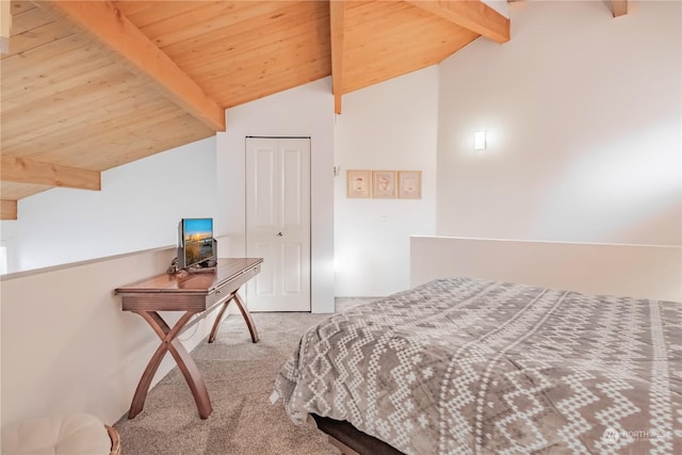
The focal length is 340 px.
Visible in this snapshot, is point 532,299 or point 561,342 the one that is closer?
point 561,342

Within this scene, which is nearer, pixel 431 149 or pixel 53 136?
pixel 53 136

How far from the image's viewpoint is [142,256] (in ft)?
6.97

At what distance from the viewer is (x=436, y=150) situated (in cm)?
446

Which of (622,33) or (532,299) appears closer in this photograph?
(532,299)

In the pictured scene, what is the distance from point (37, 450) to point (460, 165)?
4239 millimetres

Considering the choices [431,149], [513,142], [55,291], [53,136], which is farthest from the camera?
[431,149]

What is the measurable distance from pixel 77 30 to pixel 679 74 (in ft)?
14.3

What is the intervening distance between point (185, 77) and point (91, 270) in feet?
6.25

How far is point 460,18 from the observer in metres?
3.04

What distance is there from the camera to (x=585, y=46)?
3273 millimetres

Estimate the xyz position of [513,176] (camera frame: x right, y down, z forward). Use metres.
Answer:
(1.94, -0.58, 3.80)

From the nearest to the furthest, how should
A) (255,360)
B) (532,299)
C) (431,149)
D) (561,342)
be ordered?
(561,342) < (532,299) < (255,360) < (431,149)

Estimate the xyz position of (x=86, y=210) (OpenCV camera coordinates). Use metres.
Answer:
(-3.41, -0.23, 4.52)

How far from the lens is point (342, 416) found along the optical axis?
1.28 m

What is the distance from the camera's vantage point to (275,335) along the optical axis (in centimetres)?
317

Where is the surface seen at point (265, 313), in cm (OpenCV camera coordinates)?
(-86, 99, 385)

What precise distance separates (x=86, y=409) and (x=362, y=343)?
1.43 meters

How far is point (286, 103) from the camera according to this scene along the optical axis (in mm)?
3850

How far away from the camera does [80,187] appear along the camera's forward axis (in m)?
4.16

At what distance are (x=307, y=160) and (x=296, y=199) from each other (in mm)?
467

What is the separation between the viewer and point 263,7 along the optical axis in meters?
2.45

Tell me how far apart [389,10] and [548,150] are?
2148 mm
